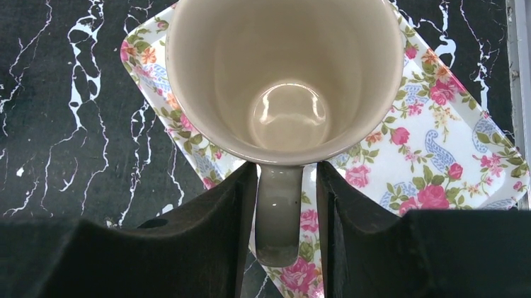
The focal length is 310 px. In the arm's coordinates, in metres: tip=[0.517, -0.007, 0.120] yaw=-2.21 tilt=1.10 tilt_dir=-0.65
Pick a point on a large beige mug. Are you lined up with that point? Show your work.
Large beige mug: pixel (284, 44)
Spot straight below the gripper: (284, 167)
Gap right in the image ≈ -0.001 m
Gap up in the image ≈ 0.064 m
Image right, in the arm's axes = (cos(yaw), sin(yaw)) = (cos(-2.21), sin(-2.21)) = (-0.597, -0.803)
Image up, in the arm's axes = (-sin(yaw), cos(yaw)) = (0.803, -0.597)
Move = gap right · image right + gap up · image up = -0.001 · (-0.597, -0.803) + 0.064 · (0.803, -0.597) = (0.052, -0.037) m
New position = tip + move = (0.517, -0.007) + (0.052, -0.037) = (0.569, -0.044) m
Length of the move = √(0.052² + (-0.037)²) = 0.064 m
Lined up (within 0.02 m)? 0.064 ≥ 0.02, so no
